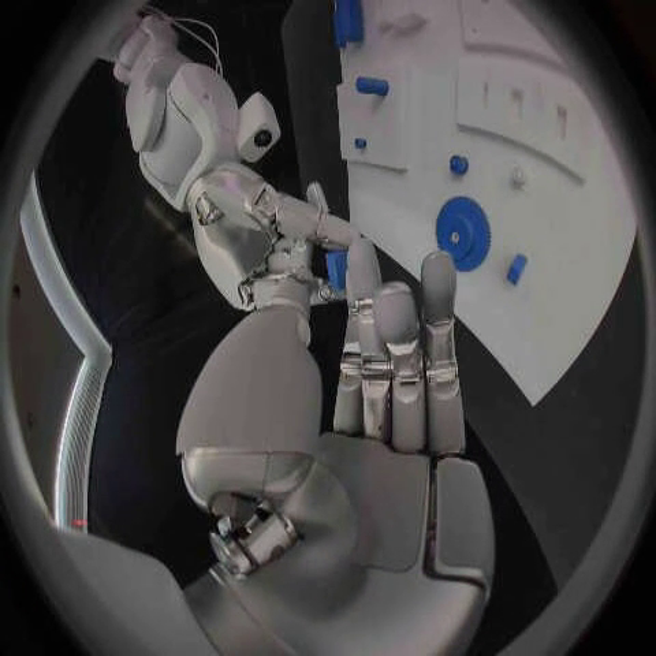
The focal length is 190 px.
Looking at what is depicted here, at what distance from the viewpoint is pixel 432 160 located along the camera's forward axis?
0.481 ft

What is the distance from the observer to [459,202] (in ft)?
0.443

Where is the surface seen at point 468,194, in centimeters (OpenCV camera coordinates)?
(12.5, -9.9, 13.0)

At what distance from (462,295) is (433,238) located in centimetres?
6.2

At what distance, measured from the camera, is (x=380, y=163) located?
0.205 meters

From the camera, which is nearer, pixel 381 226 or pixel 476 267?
pixel 476 267

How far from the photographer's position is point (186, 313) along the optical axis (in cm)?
103.1

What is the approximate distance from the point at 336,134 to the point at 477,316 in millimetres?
336

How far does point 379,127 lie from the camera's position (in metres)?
0.178

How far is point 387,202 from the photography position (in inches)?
9.25

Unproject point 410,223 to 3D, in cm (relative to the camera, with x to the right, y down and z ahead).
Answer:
(10.0, -10.7, 21.3)

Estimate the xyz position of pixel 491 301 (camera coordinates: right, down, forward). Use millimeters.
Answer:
(156, -22, 145)

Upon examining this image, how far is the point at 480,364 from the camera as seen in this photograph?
6.79 inches

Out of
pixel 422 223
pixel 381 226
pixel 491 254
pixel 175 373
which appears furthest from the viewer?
pixel 175 373

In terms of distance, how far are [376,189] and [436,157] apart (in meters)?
0.112

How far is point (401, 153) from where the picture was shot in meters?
0.172

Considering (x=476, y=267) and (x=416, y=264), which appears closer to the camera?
(x=476, y=267)

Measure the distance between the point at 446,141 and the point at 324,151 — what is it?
299 mm

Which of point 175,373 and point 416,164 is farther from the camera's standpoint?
point 175,373

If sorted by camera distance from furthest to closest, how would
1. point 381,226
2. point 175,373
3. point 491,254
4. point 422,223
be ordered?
point 175,373, point 381,226, point 422,223, point 491,254

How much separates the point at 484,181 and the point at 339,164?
0.275 metres

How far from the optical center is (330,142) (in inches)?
12.21

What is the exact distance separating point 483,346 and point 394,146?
208mm
